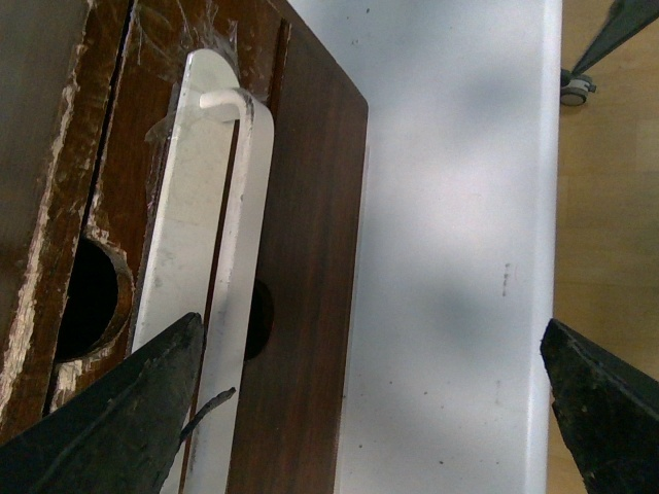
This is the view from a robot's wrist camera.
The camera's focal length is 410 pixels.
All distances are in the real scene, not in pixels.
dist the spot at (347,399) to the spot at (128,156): 21 centimeters
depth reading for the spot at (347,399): 28 centimeters
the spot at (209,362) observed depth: 13 centimeters
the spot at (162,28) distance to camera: 15 centimeters
